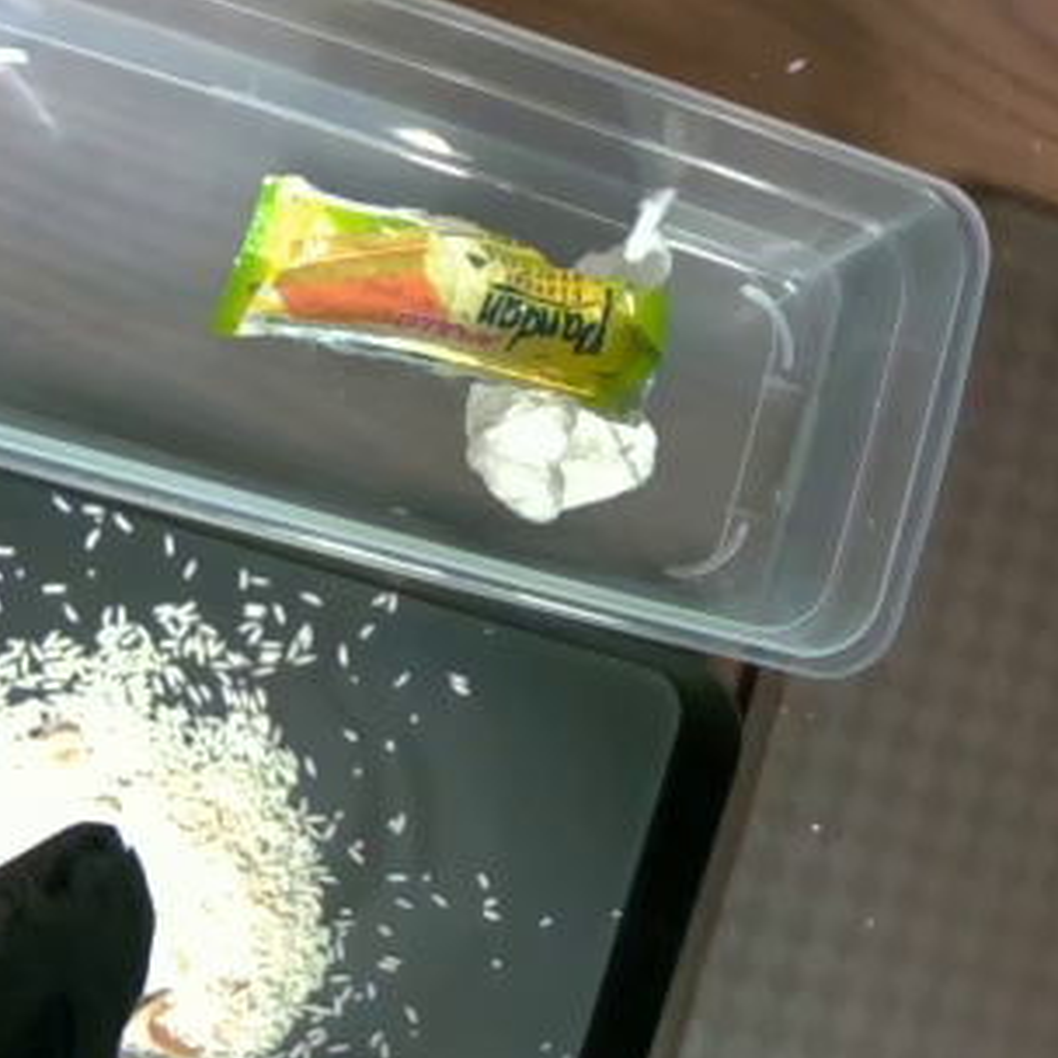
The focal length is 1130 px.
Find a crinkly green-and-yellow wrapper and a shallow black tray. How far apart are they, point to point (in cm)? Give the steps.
Crinkly green-and-yellow wrapper: at (363, 280), depth ≈ 33.7 cm
Shallow black tray: at (603, 708), depth ≈ 37.6 cm
Difference across the image ≈ 15.3 cm
Depth difference = 37.6 − 33.7 = 3.9 cm
Distance = √(difference across the image² + depth difference²) = √(15.3² + 3.9²) = 15.8 cm
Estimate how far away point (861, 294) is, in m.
0.35
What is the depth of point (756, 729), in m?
0.38
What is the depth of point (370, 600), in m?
0.36
